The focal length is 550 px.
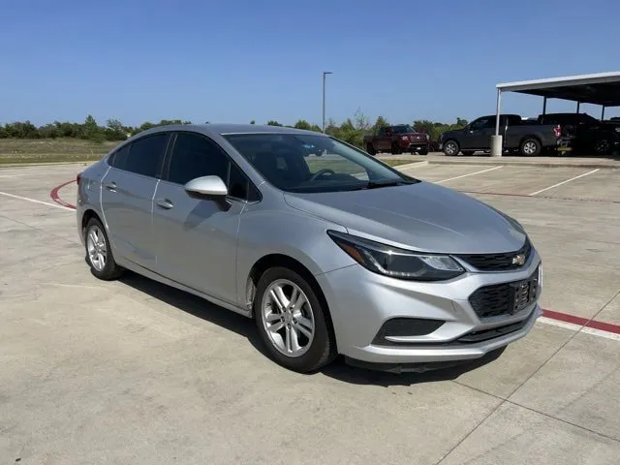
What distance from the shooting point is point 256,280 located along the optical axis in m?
3.83

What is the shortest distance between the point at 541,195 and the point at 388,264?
35.5ft

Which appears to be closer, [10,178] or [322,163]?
[322,163]

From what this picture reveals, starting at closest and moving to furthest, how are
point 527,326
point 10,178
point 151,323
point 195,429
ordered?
point 195,429 < point 527,326 < point 151,323 < point 10,178

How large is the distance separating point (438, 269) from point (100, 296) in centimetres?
342

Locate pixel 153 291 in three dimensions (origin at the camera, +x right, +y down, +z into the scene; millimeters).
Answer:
(-1517, 568, 5340)

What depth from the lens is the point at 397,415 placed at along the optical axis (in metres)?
3.11

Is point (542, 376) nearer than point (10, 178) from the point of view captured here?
Yes

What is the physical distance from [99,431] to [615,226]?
8.29 meters

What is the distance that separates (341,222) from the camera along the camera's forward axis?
11.0ft

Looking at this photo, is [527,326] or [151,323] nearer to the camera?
[527,326]

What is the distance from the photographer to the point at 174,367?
370cm

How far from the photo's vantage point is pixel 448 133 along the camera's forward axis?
26.5m

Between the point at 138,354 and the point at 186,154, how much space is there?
1.68 meters

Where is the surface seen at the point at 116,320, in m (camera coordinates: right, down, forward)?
(-1.60, 0.73, 4.57)

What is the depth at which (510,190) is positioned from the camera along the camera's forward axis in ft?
45.3

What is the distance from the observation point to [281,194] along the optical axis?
3.74m

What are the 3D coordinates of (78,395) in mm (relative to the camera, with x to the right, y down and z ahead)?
(-1391, 983, 3316)

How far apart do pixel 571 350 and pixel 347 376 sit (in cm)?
169

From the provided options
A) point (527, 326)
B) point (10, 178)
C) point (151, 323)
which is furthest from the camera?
point (10, 178)

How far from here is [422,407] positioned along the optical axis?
10.5ft

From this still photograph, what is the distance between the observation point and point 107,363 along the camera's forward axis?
12.3ft

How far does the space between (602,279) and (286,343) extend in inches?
149
